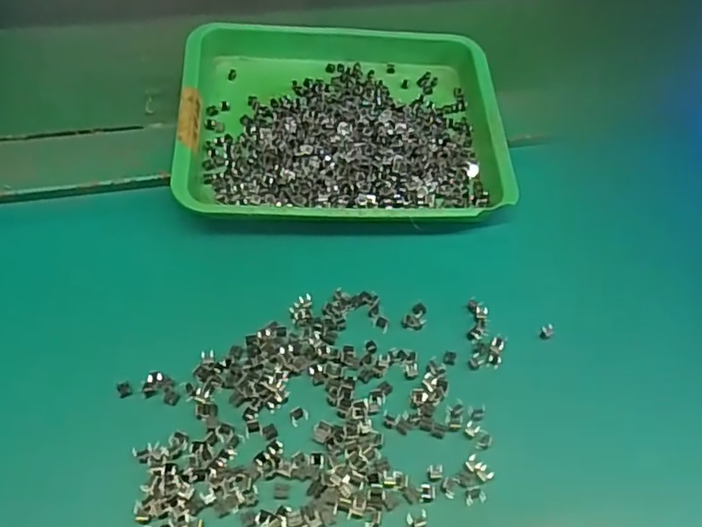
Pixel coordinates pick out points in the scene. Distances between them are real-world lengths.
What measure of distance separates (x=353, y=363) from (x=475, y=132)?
20.1cm

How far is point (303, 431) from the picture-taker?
0.990 ft

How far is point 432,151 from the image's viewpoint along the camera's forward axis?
0.414 metres

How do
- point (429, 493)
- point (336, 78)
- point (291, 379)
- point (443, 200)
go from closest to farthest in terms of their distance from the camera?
point (429, 493)
point (291, 379)
point (443, 200)
point (336, 78)

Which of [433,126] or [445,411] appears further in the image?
[433,126]

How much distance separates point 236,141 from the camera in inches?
16.05

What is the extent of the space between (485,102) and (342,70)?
0.109 meters

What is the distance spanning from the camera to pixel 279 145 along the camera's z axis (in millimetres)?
401

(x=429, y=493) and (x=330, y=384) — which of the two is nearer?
(x=429, y=493)

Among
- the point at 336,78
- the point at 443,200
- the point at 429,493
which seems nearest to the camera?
the point at 429,493

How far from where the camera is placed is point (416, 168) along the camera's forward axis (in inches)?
15.85

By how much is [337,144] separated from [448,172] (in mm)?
77

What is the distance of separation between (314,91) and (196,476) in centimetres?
27.4

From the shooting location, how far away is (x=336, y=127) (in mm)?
410

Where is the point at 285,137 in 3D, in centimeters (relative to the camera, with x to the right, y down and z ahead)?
(-4.3, -8.4, 40.5)

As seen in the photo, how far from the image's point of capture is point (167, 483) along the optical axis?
0.280 meters

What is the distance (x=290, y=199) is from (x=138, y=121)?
14.2 centimetres

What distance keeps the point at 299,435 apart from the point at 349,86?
0.259m

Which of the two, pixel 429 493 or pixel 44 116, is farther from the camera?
pixel 44 116

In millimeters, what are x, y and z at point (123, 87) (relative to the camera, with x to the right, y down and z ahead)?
(-170, -132, 455)

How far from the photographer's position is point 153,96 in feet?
1.491

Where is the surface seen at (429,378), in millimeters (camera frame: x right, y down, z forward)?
(42, 61, 323)
